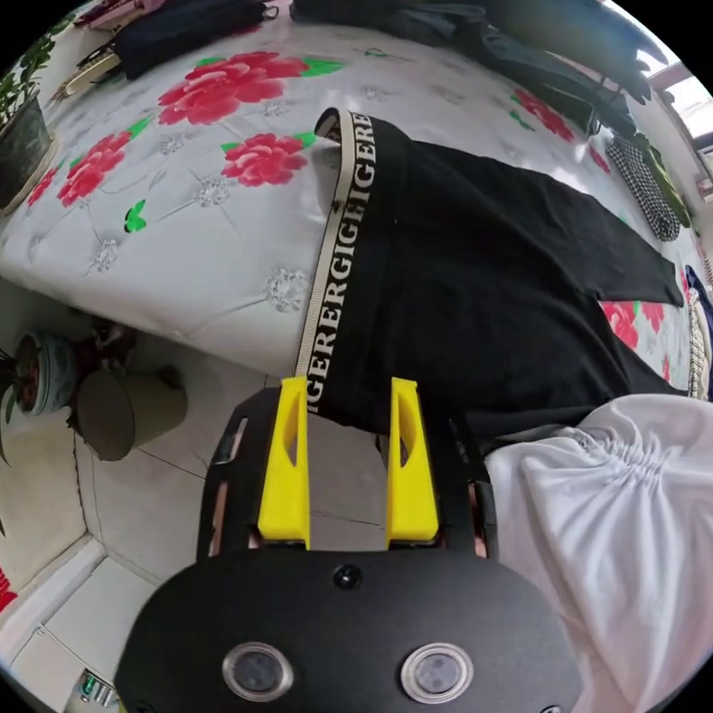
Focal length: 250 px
Say whether the point at (537, 323) is located less than 3.3 in from the camera that shot this. Return a boolean.
False
Say whether the point at (375, 498) is located less than 60 in from the camera that shot this. Return a boolean.
True
Say whether the point at (309, 296) is located less than 3 in from the camera that shot this. Return a boolean.
False
Say whether the point at (485, 419) is located less than 4 in from the camera that shot this. Return a boolean.
False
Say whether the point at (568, 408) is located less than 3 in from the camera that shot this. Return a boolean.
False
Say whether the point at (228, 276) is located less than 12 in from the camera that shot this. Return a boolean.
True
What is the depth value of the point at (429, 251) in inches?
7.0
